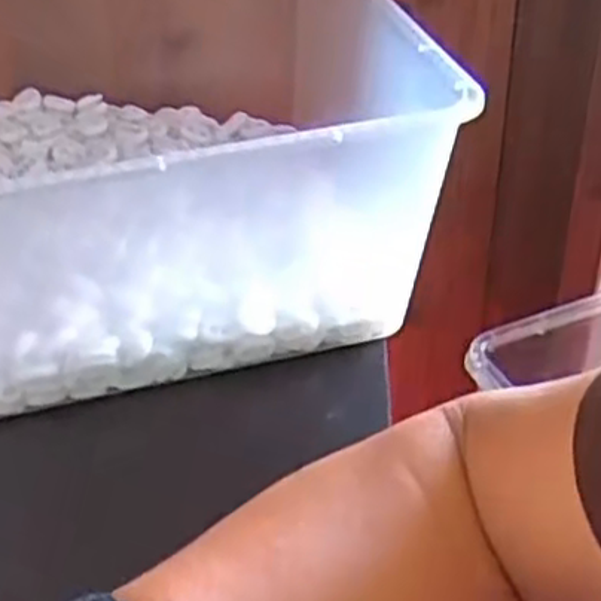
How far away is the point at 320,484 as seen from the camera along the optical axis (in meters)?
0.35

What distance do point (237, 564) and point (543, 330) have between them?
0.48 metres

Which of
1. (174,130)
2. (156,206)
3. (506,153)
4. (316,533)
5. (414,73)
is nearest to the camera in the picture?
(316,533)

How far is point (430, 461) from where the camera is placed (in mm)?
348

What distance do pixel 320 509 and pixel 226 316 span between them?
16.9cm

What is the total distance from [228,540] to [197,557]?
12 millimetres

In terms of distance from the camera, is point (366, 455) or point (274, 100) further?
point (274, 100)

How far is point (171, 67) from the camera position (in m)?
0.68

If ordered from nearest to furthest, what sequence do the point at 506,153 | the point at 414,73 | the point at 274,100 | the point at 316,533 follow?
the point at 316,533
the point at 414,73
the point at 274,100
the point at 506,153

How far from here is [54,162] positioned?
59.4 centimetres

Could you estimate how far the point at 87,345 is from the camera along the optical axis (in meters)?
0.48

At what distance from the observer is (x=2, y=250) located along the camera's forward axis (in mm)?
523

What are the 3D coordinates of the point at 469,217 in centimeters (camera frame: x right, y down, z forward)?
(18.2, -8.9, 105.1)

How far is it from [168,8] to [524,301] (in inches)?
25.69

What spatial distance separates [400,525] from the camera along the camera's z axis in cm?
33.3

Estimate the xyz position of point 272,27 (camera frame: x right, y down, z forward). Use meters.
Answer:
(-0.019, -0.189, 0.667)

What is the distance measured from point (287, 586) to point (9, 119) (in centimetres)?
42.2

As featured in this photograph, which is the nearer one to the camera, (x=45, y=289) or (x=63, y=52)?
(x=45, y=289)

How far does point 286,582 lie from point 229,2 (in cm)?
43.6

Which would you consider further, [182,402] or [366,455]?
[182,402]

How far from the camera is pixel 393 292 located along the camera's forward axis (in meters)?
0.52

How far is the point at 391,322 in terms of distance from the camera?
52.1cm

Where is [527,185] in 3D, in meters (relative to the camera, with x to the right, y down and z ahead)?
(0.237, -0.121, 1.020)
